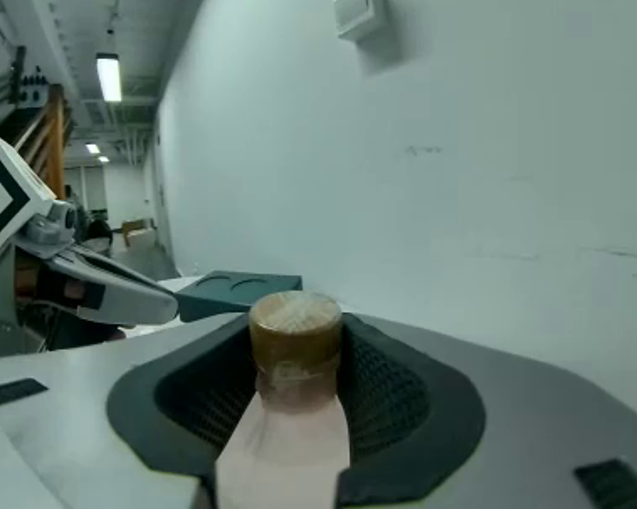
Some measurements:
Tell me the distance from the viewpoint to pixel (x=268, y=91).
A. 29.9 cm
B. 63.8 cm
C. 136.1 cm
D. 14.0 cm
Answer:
B
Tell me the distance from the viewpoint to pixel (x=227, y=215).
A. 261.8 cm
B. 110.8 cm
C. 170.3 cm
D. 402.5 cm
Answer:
B
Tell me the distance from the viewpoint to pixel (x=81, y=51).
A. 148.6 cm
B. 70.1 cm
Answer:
A
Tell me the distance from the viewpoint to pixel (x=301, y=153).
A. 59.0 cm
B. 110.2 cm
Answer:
A
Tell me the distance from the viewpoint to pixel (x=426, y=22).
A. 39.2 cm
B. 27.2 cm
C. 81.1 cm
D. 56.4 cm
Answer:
B
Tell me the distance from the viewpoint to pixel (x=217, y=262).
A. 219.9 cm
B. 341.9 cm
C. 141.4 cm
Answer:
C
